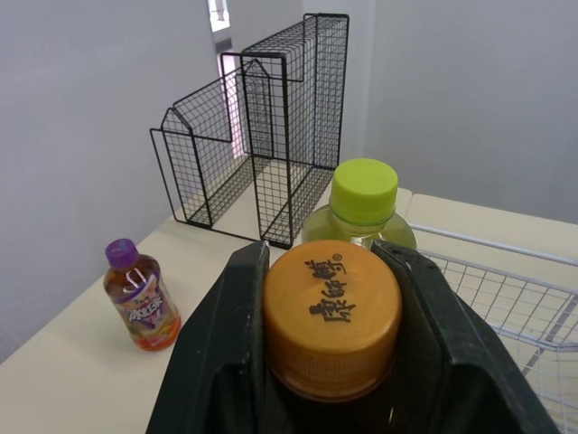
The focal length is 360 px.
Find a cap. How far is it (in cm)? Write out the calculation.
Location: (364, 187)
Opposite edges: (331, 187), (396, 196)
Size in pixels = sqrt((396 - 331)^2 + (196 - 187)^2) = 66 px
Actual size: about 2.7 cm
Distance = focal length * actual size / size in pixels = 360 * 2.7 / 66 = 14.7 cm
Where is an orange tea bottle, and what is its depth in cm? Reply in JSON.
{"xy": [135, 288], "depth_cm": 38.0}
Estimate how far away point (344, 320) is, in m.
0.069
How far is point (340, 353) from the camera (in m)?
0.064
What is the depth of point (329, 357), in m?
0.065
